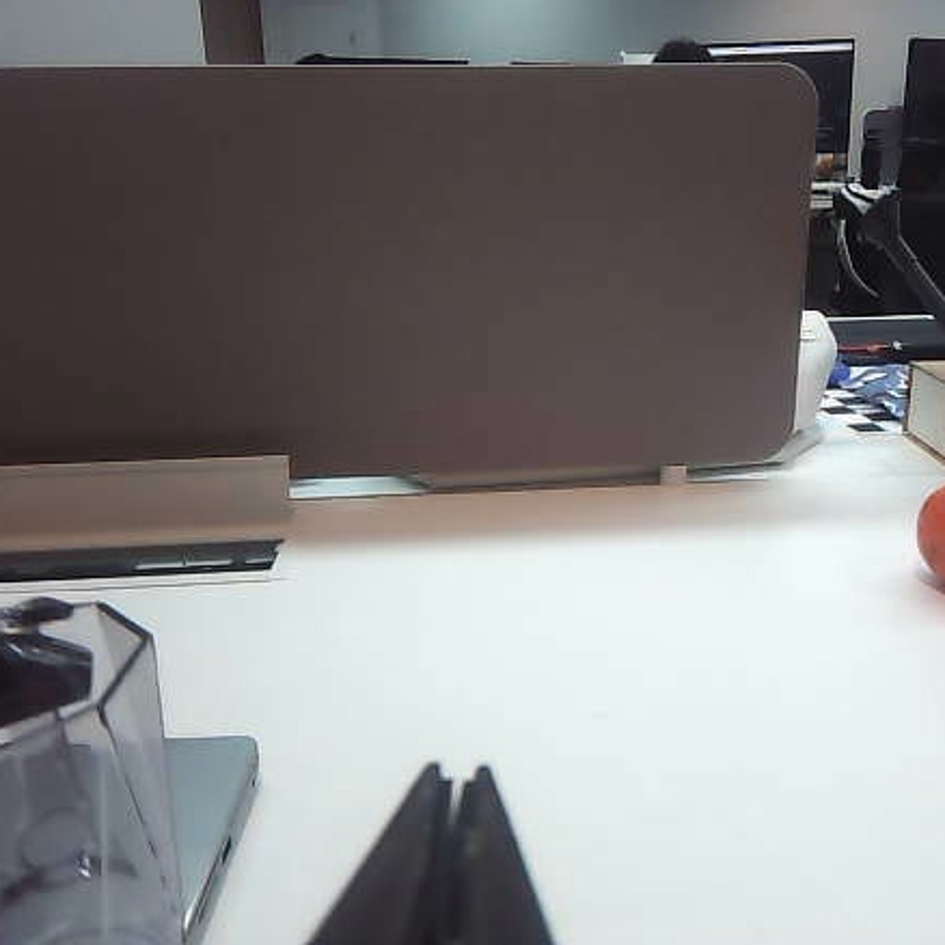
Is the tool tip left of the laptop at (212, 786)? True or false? false
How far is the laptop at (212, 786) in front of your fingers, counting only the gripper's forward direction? roughly 22.0 cm
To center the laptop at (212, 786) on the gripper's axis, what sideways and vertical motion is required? left by 14.4 cm; down by 27.9 cm
